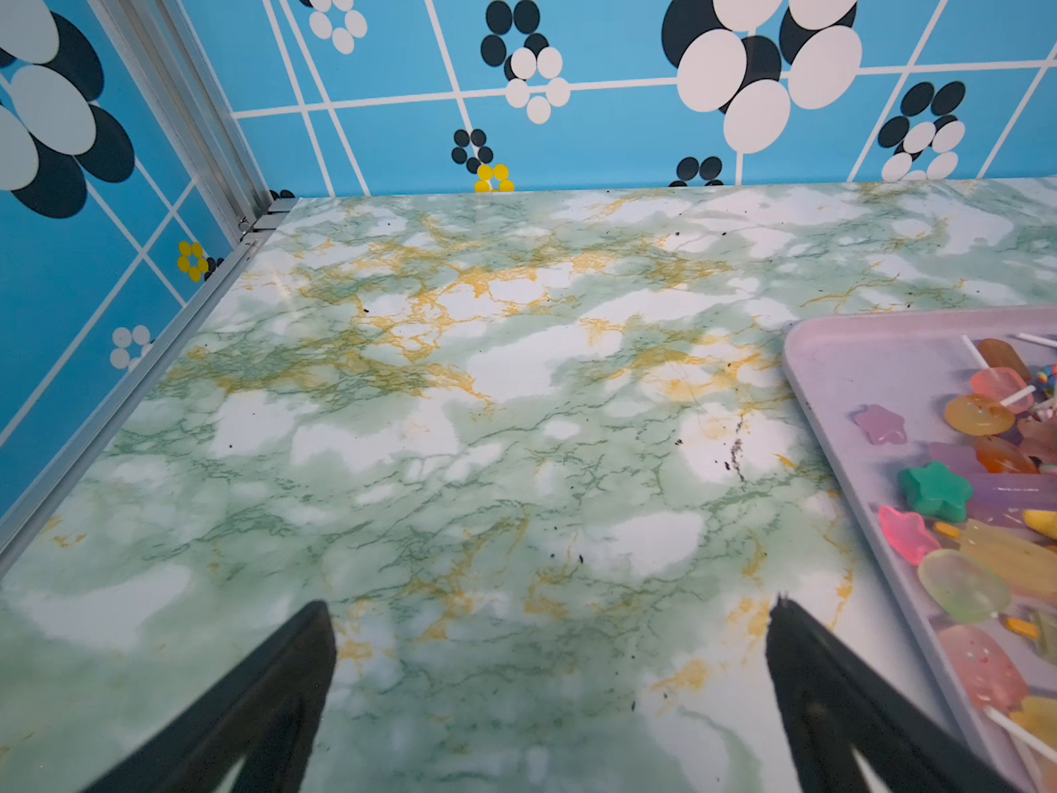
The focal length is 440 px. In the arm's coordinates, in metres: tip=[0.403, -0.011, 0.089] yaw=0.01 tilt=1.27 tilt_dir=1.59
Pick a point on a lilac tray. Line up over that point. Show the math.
Lilac tray: pixel (896, 361)
Where the gripper would land: (548, 709)
Error right in the picture ≈ 0.193 m
Error up in the picture ≈ 0.146 m
Picture right, in the arm's axes = (cos(yaw), sin(yaw)) = (cos(0.01), sin(0.01)) = (1.000, 0.010)
Picture up, in the arm's axes = (-sin(yaw), cos(yaw)) = (-0.010, 1.000)
Move = error right × picture right + error up × picture up = 0.193 × (1.000, 0.010) + 0.146 × (-0.010, 1.000) = (0.192, 0.148) m
Target = tip + move = (0.403, -0.011) + (0.192, 0.148) = (0.595, 0.137) m
Distance to move = √(0.192² + 0.148²) = 0.242 m
Lined up before the move (within 0.02 m)? 0.242 ≥ 0.02, so no
